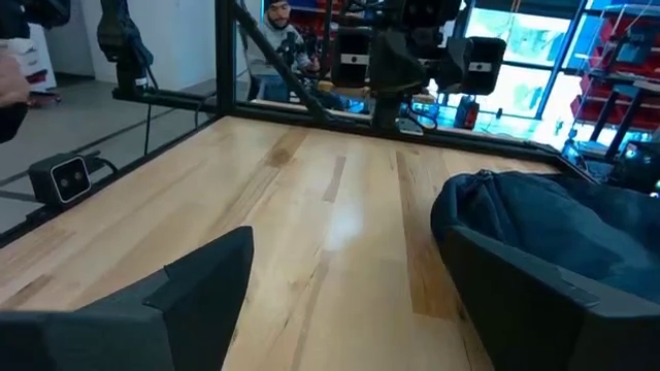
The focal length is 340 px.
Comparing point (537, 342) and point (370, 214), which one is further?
point (370, 214)

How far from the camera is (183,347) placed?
0.06 meters

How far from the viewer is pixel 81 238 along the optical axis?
0.34m

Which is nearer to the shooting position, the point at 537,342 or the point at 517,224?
the point at 537,342

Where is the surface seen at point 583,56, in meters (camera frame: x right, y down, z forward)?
(2.744, -1.394, 3.563)

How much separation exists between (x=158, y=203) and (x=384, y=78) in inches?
11.97

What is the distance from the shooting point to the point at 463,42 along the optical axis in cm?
32.7

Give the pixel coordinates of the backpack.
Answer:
(558,223)

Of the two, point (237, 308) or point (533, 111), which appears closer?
point (237, 308)

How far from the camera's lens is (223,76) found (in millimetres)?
730

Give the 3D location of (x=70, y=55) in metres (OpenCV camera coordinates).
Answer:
(-2.914, -1.475, 3.741)

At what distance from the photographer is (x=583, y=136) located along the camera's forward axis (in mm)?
3474

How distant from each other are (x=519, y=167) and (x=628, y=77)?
3.46 meters

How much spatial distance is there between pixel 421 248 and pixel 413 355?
0.14 meters

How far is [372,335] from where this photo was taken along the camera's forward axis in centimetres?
27.0

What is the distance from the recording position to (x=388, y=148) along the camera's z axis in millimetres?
675

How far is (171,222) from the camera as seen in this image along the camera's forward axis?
379 millimetres

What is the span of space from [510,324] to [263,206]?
0.38 metres
